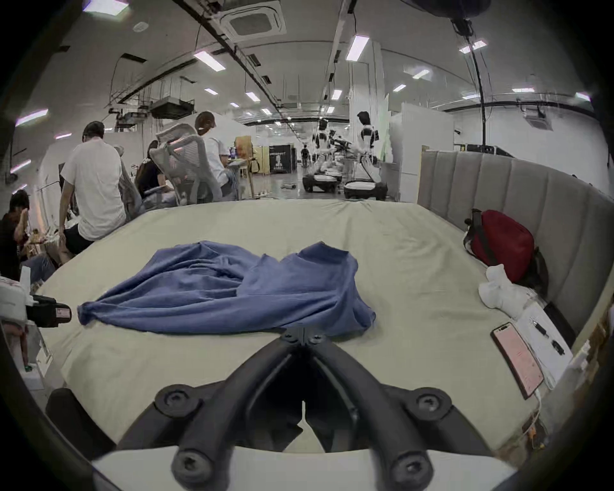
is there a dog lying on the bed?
no, there's no dog on the bed.
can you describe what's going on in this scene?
a robot gripper is facing a bed with a pale cover in a big, brightly lit indoor space. a crumpled piece of fabric lies on the bed, with a few personal items off to the right. people are sitting and standing in the background, along with some robots.
Are the camera and the bed near x=397, y=264 more than 17cm apart? Yes or no?
yes
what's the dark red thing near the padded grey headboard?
it's a red and black bag.
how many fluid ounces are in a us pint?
16 fluid ounces
